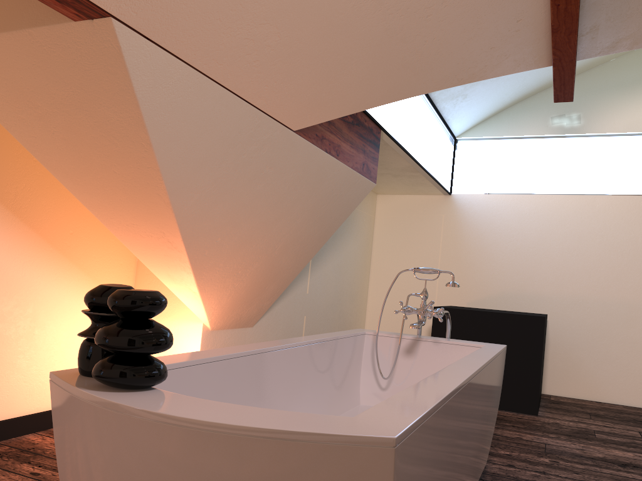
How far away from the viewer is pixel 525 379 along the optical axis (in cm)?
435

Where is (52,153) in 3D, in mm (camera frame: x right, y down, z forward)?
(-1024, -416, 2118)

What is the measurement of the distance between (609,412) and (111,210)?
169 inches

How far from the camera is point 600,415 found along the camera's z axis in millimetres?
4507

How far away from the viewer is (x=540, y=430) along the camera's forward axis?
3837 millimetres

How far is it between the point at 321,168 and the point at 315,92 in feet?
2.22

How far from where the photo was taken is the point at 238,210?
8.49 feet

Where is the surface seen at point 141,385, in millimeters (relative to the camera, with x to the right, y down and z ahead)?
(-360, 246, 1114)

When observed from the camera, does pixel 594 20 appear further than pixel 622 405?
No

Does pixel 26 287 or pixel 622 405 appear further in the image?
pixel 622 405

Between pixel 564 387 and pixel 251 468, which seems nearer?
pixel 251 468

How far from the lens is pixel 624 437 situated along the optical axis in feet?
12.6

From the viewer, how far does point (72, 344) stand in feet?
10.2

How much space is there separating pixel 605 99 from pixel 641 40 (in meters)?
2.74

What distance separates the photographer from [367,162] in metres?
3.38

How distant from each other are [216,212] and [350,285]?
3.19 metres

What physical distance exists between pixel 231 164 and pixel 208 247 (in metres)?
0.51

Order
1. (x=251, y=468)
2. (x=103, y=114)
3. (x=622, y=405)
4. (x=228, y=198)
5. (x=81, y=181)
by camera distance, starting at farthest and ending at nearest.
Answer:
(x=622, y=405) → (x=228, y=198) → (x=81, y=181) → (x=103, y=114) → (x=251, y=468)

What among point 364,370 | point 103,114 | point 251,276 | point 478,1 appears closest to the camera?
point 103,114

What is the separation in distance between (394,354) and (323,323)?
2097mm

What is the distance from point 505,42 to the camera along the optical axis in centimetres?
241

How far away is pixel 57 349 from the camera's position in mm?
3017

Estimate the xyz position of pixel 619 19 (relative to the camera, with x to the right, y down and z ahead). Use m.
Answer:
(1.36, -1.11, 2.54)
